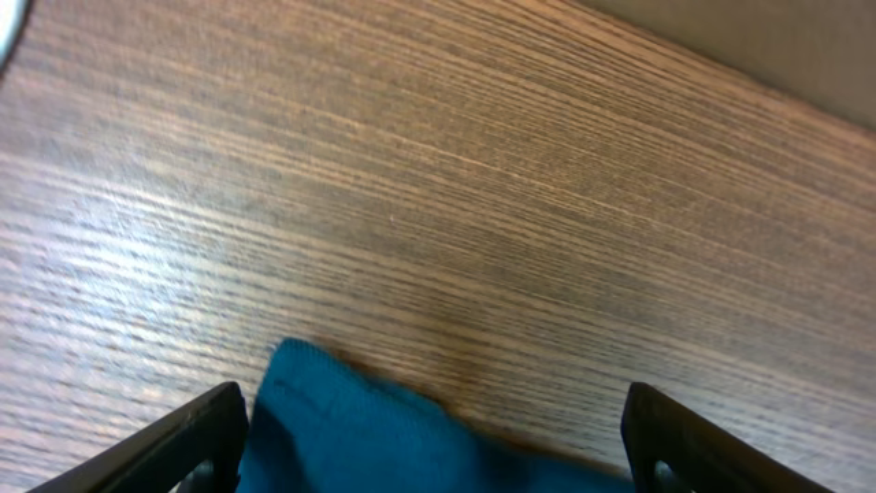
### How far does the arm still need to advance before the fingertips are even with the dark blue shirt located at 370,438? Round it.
The dark blue shirt located at 370,438: 1 centimeter.

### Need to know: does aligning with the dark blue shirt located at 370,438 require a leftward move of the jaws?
yes

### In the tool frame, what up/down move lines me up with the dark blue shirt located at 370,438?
Go 0.024 m down.

